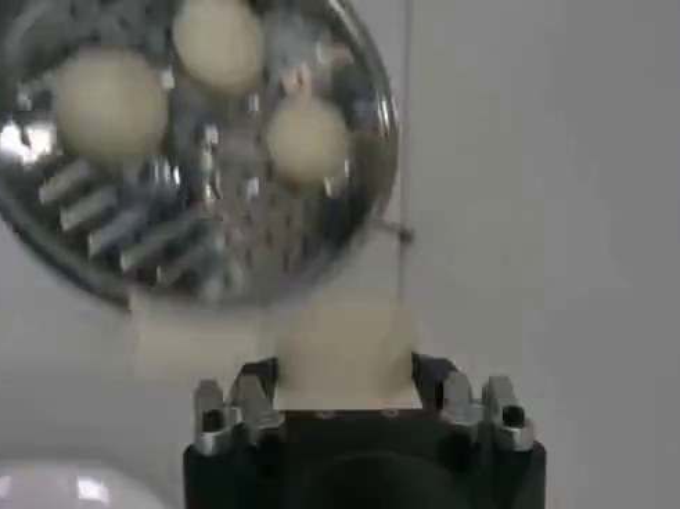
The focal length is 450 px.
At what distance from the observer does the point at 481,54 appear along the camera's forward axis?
77.0 centimetres

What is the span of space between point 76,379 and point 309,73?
1.172 ft

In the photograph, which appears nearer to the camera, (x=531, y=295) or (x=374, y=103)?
(x=374, y=103)

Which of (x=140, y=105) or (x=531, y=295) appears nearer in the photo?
(x=140, y=105)

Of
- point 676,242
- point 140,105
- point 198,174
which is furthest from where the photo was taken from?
point 676,242

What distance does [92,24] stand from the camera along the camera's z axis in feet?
1.11

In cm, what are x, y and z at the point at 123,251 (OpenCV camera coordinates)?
(-15.5, -0.2, 31.9)

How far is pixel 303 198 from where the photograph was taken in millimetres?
395

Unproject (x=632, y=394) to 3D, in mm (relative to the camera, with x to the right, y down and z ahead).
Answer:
(500, 241, 778)

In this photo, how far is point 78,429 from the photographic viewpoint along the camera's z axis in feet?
1.32

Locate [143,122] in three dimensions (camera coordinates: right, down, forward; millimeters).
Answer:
(-137, -92, 309)

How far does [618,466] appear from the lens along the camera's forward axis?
0.73 meters

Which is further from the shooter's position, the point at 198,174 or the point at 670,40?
the point at 670,40

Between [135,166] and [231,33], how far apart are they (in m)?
0.12

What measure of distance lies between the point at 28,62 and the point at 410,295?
475 mm

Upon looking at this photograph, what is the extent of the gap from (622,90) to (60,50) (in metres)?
1.02

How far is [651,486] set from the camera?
29.64 inches

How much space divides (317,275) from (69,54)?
0.809 ft

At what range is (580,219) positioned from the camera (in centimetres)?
80.9

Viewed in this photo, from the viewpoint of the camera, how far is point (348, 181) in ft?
1.29

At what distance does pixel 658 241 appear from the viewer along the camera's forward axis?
909 millimetres

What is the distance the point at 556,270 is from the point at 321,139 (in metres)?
0.55

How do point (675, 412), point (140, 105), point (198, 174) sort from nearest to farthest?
point (140, 105)
point (198, 174)
point (675, 412)
